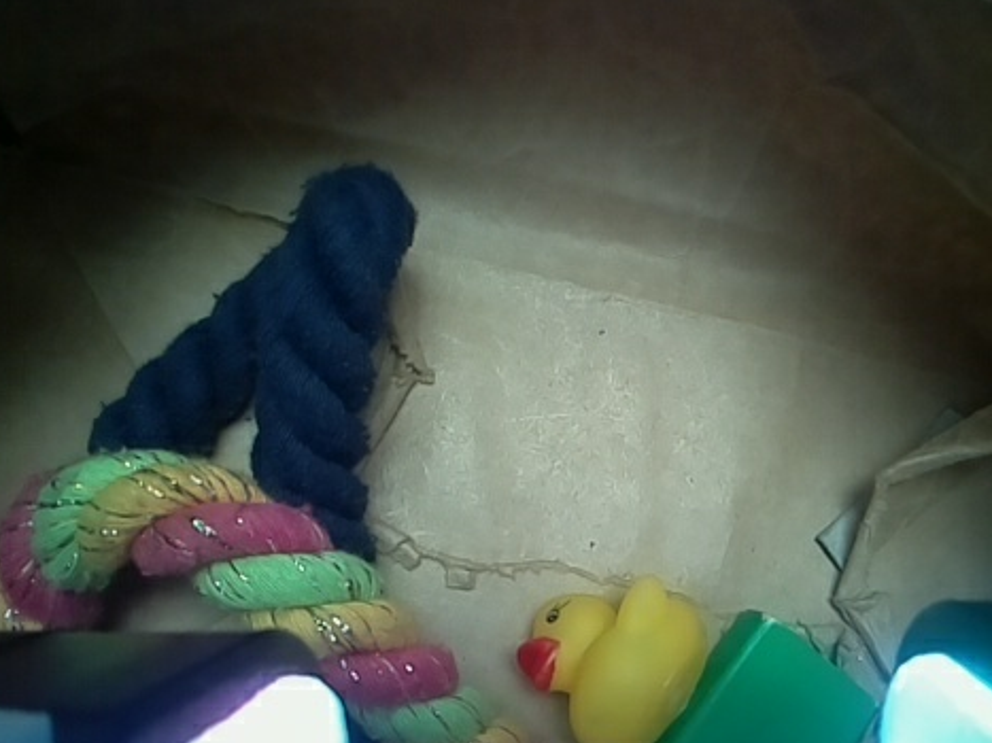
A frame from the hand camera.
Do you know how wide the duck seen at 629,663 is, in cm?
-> 2.8 cm
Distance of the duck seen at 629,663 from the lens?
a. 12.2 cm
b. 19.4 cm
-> a
